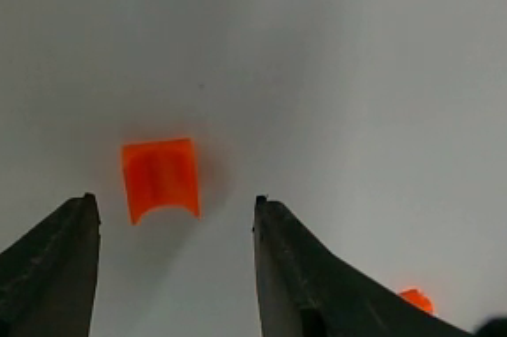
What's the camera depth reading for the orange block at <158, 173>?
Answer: about 6.2 inches
